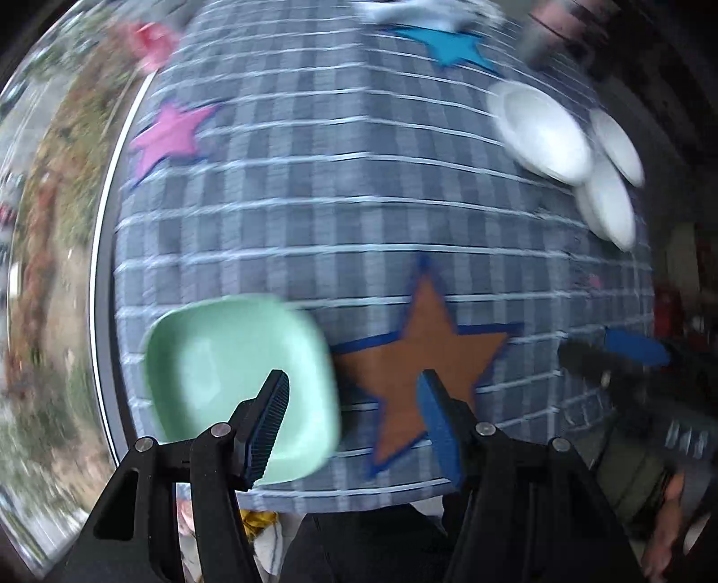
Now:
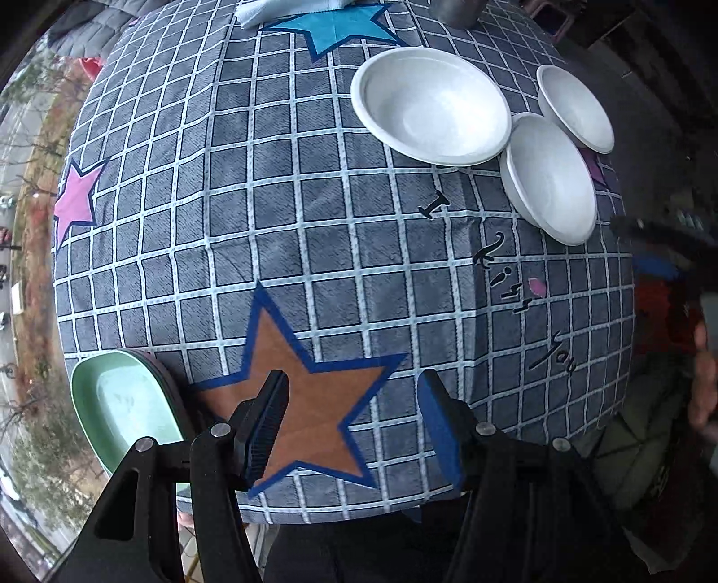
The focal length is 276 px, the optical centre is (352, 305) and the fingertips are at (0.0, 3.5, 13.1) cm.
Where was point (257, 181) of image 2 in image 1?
[412, 158]
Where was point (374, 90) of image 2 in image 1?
[511, 112]
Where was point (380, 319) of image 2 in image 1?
[506, 291]
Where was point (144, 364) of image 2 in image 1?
[292, 316]
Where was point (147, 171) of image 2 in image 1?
[278, 122]
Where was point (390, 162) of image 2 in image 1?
[510, 171]
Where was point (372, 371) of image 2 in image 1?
[499, 335]
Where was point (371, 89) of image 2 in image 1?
[509, 111]
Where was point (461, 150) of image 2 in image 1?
[560, 170]
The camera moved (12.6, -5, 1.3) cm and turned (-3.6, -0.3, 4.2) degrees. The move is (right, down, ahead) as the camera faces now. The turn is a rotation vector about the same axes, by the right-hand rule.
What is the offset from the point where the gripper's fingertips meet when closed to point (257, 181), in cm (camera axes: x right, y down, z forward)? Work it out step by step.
Match in image 1: (412, 158)
Lens distortion: too large to triangulate
Depth: about 20.2 cm
Right of the camera: about -7.8 cm
Down from the camera: about -10.3 cm
From the fingertips = (right, down, depth) - fingertips = (-7.8, -10.3, 20.2) - (0.0, 3.5, 13.1) = (-7.8, -13.8, 7.1) cm
Between the fingers? no
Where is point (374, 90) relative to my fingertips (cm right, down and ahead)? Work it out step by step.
Match in image 1: (511, 112)
Lens distortion: too large to triangulate
Depth: about 18.1 cm
Right of the camera: about 1.9 cm
Down from the camera: about -18.3 cm
From the fingertips = (right, down, depth) - fingertips = (1.9, -18.3, 18.1) - (0.0, 3.5, 13.1) = (1.9, -21.8, 5.0) cm
Between the fingers? no
